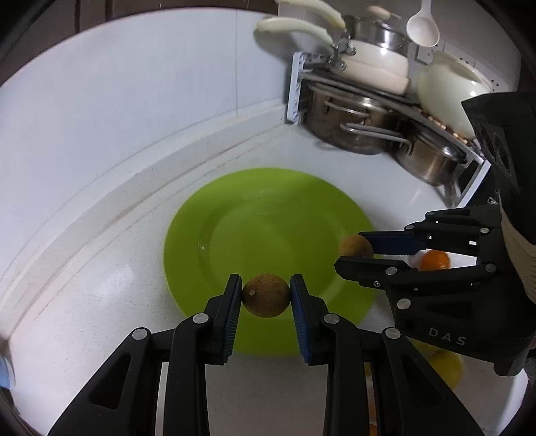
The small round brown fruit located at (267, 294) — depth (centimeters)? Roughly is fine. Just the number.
10
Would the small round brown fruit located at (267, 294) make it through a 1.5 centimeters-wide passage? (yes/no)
No.
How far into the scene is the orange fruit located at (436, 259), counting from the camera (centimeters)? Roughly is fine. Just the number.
17
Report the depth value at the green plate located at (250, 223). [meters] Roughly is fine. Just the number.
0.23
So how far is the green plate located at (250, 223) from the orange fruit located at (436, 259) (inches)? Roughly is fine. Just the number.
9
